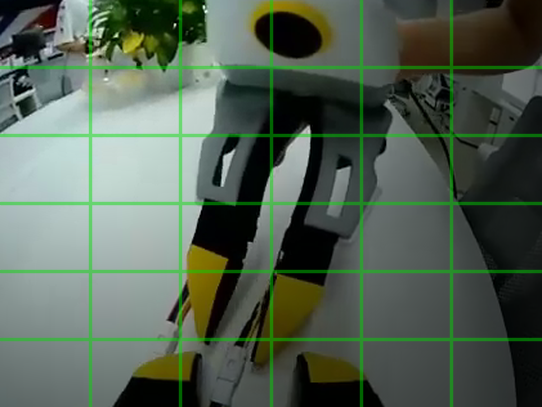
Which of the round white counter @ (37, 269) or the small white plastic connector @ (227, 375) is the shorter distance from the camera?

small white plastic connector

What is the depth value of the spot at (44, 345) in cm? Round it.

11

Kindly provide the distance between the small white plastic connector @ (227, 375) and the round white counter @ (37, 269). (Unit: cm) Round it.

18

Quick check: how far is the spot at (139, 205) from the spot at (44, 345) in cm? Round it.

15

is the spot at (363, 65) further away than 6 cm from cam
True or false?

true

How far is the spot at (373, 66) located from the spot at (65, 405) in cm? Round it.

22

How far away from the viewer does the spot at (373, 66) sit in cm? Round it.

9

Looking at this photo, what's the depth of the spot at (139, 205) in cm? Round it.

23

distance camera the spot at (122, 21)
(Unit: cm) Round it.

46

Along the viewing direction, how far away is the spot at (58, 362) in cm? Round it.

11

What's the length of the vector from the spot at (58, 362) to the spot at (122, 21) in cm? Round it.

67

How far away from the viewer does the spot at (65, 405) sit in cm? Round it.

9

